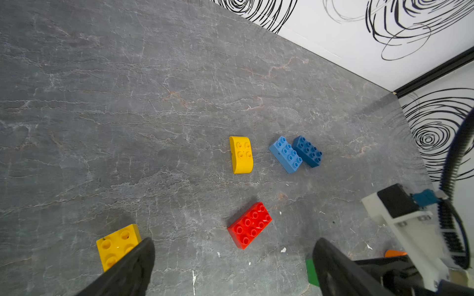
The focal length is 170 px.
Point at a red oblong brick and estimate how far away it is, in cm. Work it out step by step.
Position in the image: (250, 225)
Opposite edges: (233, 240), (267, 210)
Apparent span = √((267 - 233)² + (240 - 210)²) = 45 px
Real span ≈ 6.6 cm
Distance = focal length · real span / apparent span = 170 · 6.6 / 45 = 24.9 cm
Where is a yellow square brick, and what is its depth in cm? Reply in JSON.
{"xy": [115, 243], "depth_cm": 16.2}
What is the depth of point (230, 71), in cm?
35.5
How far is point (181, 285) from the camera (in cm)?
20.3
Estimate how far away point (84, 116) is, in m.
0.22
